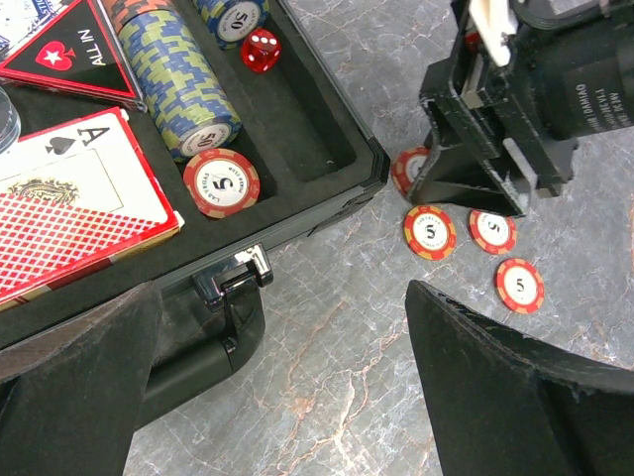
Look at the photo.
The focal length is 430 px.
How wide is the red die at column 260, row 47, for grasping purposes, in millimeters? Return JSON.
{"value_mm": 21}

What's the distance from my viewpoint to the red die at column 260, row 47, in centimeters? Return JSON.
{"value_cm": 24.8}

